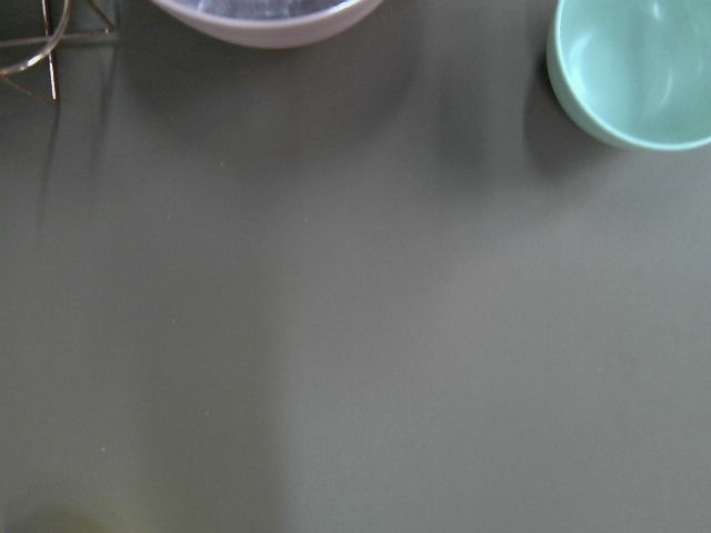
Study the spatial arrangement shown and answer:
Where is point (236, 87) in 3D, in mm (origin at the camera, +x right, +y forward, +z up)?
(-79, 337, 117)

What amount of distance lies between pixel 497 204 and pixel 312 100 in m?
0.14

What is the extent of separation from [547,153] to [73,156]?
311 mm

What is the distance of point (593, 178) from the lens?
342 millimetres

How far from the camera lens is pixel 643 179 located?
34.3cm

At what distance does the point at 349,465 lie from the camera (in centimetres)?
34.0

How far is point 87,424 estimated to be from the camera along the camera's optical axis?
0.34m

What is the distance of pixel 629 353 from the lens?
1.128 ft

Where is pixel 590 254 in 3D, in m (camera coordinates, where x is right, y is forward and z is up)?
(0.156, 0.343, 0.007)

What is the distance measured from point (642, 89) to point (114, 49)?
1.128 feet

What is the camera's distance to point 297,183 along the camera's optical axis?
0.34 metres

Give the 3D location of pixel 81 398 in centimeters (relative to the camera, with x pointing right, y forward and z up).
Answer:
(-18.0, 33.6, -8.7)

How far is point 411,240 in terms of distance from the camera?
34.0 centimetres

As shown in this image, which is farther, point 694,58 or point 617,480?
point 617,480

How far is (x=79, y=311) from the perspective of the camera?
1.103ft

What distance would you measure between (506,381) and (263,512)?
0.598 ft

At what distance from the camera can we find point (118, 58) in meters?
0.34

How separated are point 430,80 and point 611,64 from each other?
0.12 metres

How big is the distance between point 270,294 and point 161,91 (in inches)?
5.94
